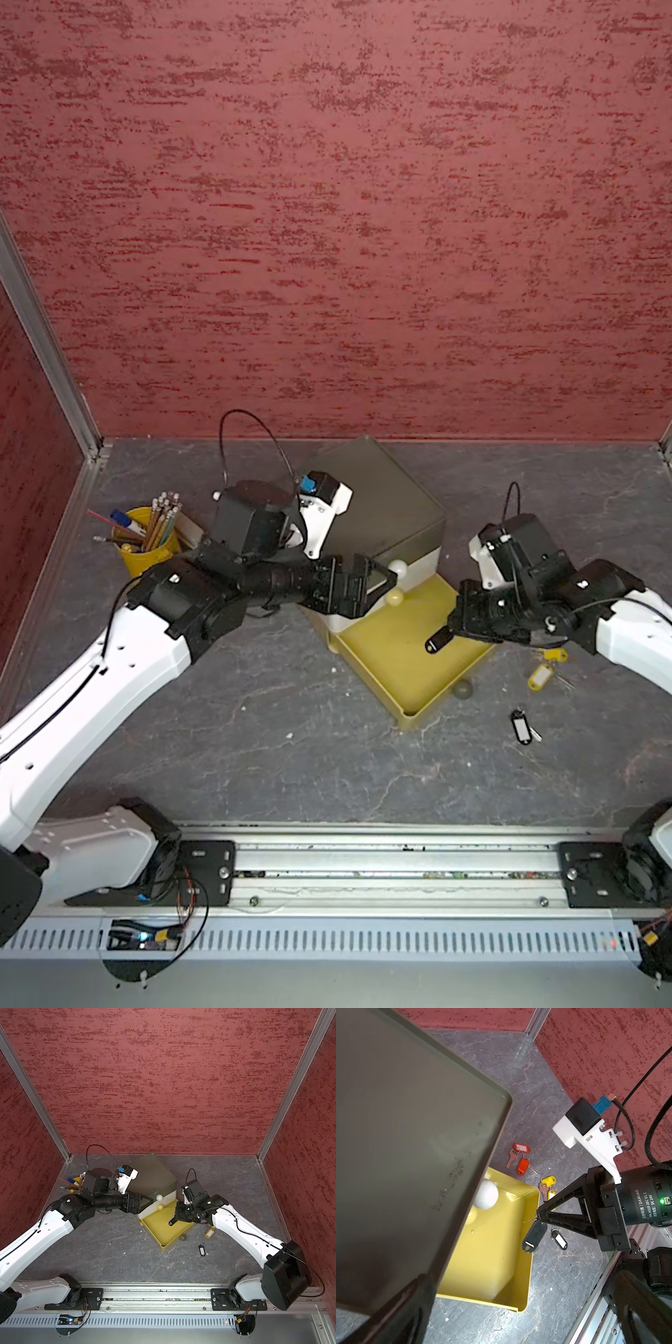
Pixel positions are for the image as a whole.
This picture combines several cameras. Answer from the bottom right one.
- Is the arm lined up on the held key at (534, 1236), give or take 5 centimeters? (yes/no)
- No.
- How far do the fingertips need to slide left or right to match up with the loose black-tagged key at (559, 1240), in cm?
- Right 8.2 centimeters.
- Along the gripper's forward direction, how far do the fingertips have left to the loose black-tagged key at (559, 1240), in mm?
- 258 millimeters.
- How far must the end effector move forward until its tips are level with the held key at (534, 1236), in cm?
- 13.6 centimeters.
